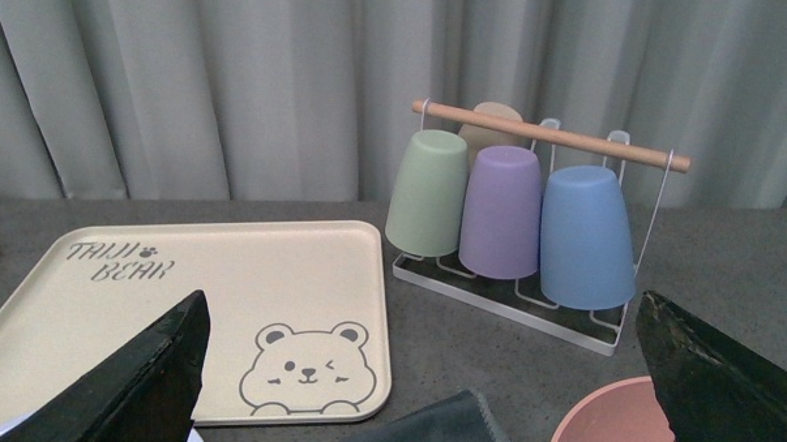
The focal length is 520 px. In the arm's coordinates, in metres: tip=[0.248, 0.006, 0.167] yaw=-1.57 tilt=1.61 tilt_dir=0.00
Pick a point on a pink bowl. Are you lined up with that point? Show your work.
Pink bowl: pixel (614, 421)
Where the gripper would land if it went straight down: below the picture
Offset right in the picture ≈ 0.138 m
Offset up in the picture ≈ 0.139 m
Picture right, in the arm's axes = (cos(yaw), sin(yaw)) = (cos(-1.57), sin(-1.57)) = (0.001, -1.000)
Picture up, in the arm's axes = (-sin(yaw), cos(yaw)) = (1.000, 0.001)
Move = offset right · picture right + offset up · picture up = 0.138 · (0.001, -1.000) + 0.139 · (1.000, 0.001) = (0.139, -0.138) m
Target = tip + move = (0.248, 0.006) + (0.139, -0.138) = (0.387, -0.132) m
Distance to move = √(0.139² + (-0.138)²) = 0.196 m
Lined up (within 0.02 m)? 0.196 ≥ 0.02, so no
